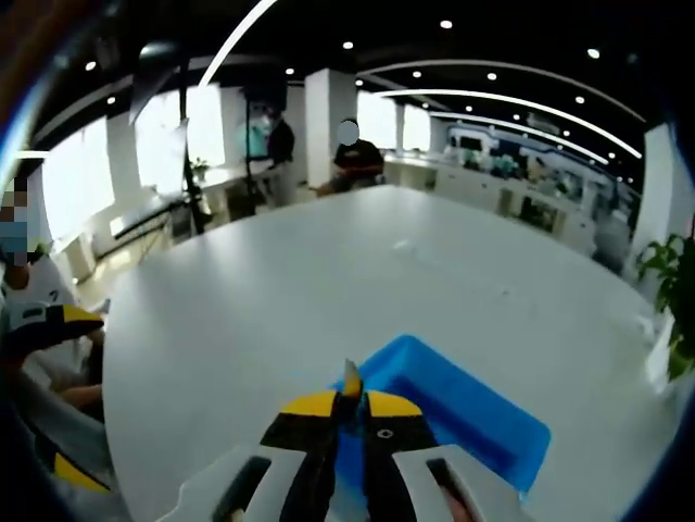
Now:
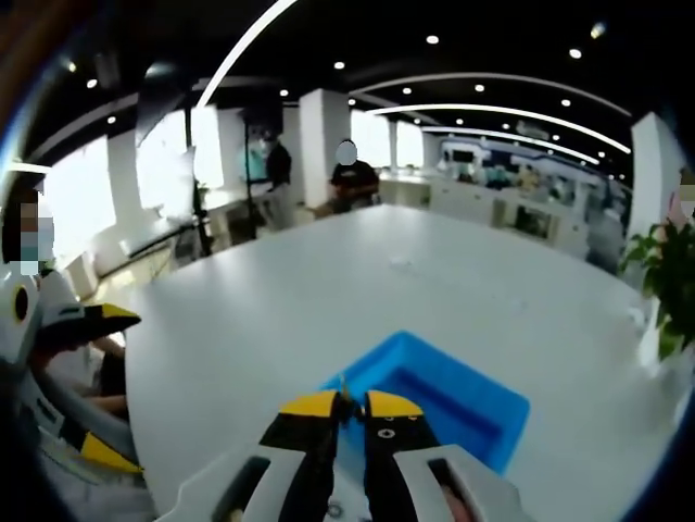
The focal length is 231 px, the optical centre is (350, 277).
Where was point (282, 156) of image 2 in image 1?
[286, 134]
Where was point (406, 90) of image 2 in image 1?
[416, 74]
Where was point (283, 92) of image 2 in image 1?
[289, 71]
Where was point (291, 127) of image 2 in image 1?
[295, 106]
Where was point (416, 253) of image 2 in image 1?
[422, 240]
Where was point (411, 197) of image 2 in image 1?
[415, 179]
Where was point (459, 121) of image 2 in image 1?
[469, 108]
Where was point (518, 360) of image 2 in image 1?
[531, 370]
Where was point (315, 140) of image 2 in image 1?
[320, 120]
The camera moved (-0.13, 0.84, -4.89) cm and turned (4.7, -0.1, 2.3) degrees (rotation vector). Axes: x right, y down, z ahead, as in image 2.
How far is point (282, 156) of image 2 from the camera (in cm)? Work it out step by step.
Match in image 1: (286, 134)
Lens distortion: too large to triangulate
Estimated depth ≈ 218.8 cm
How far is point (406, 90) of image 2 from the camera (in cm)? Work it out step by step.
Match in image 1: (416, 74)
Lens distortion: too large to triangulate
Estimated depth ≈ 323.2 cm
